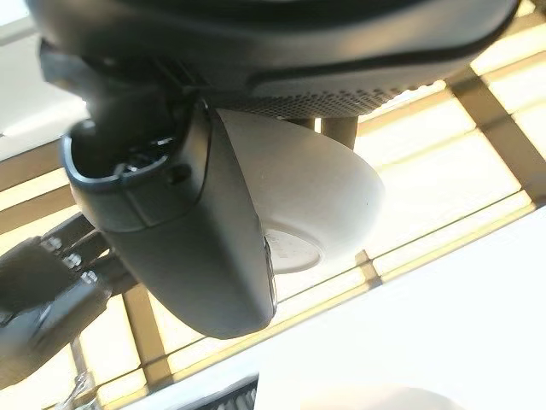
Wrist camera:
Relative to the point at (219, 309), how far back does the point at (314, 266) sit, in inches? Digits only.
2.2
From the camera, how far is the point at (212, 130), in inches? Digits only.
2.6
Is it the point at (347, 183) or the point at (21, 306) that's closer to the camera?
point at (347, 183)
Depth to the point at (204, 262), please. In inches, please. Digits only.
2.9
